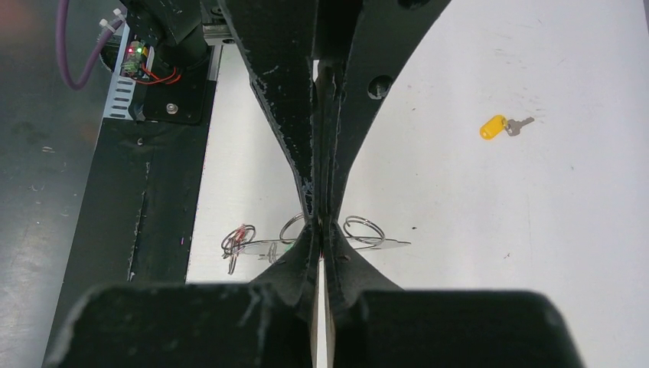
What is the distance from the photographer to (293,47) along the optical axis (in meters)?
0.09

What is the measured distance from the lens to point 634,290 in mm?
465

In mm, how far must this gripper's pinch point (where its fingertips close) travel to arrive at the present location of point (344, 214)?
276

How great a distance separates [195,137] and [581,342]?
1.878 ft

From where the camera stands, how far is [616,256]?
0.47 m

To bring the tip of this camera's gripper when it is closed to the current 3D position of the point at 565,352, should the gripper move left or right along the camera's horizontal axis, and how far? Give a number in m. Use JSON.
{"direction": "right", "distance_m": 0.023}

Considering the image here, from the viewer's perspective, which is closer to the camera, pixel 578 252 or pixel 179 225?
pixel 179 225

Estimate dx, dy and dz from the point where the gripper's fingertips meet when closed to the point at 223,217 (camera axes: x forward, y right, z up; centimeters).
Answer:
(25.0, -12.2, -1.9)

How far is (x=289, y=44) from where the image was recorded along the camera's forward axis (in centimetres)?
8.6

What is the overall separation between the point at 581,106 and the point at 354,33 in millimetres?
598

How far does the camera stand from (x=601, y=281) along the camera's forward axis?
46.1 cm

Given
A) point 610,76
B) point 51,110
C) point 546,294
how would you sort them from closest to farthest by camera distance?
point 51,110 → point 546,294 → point 610,76

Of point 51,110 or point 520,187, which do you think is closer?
point 51,110

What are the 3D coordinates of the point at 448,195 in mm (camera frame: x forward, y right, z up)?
(452, 169, -11)

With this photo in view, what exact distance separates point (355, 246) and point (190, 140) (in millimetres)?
246

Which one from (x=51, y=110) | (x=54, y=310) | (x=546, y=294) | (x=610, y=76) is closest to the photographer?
(x=54, y=310)

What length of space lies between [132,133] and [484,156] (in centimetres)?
47.1

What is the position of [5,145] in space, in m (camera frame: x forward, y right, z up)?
(0.380, -0.370, 0.048)

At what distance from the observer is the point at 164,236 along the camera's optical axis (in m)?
0.39

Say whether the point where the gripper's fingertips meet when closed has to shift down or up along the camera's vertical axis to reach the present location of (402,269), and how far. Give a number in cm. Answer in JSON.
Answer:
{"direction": "down", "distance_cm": 8.7}

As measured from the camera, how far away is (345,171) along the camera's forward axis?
0.13 m

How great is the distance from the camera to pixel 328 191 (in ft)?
0.46

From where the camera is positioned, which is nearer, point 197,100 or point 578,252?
point 197,100

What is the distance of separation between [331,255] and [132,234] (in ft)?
1.19

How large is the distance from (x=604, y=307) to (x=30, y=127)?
2.544ft

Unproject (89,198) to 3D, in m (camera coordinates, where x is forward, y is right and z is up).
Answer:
(0.380, -0.273, -0.014)

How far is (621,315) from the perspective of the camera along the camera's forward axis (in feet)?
1.49
